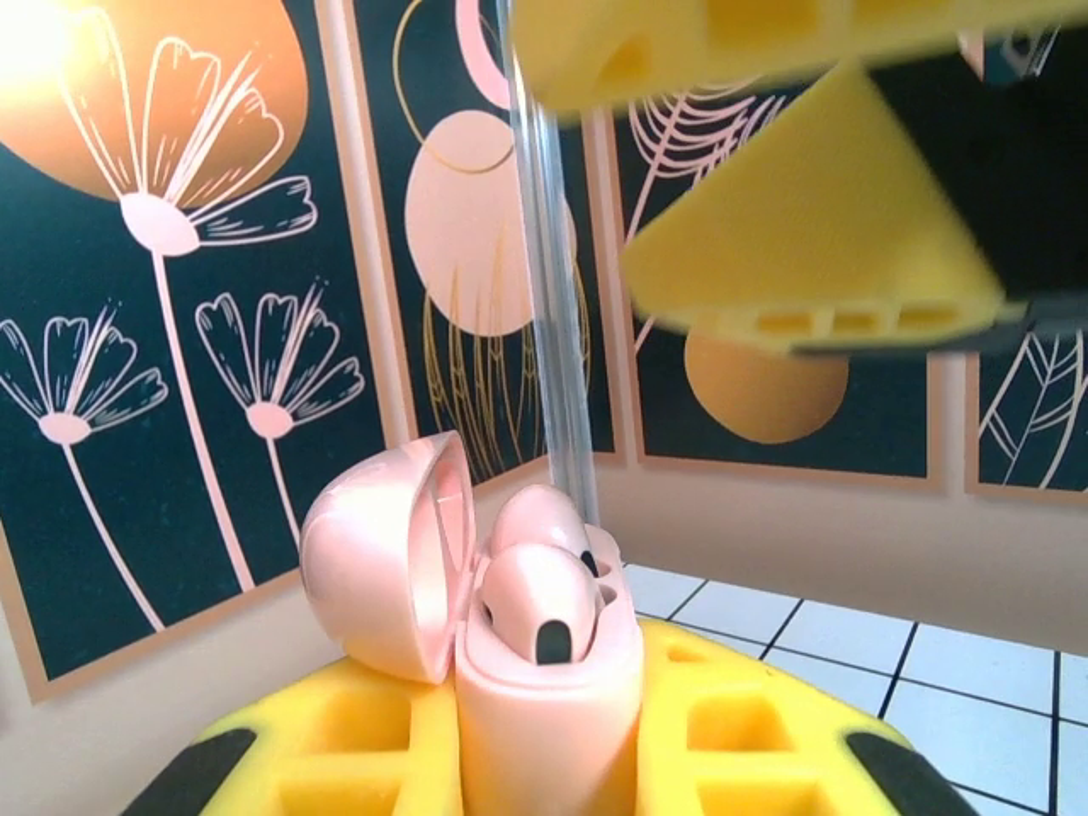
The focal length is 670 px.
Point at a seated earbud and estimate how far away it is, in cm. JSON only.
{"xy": [538, 594], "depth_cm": 6.6}
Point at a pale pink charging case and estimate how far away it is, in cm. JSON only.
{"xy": [395, 560], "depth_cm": 6.5}
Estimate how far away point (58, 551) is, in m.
0.45
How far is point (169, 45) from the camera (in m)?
0.49
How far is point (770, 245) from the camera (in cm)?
12.1
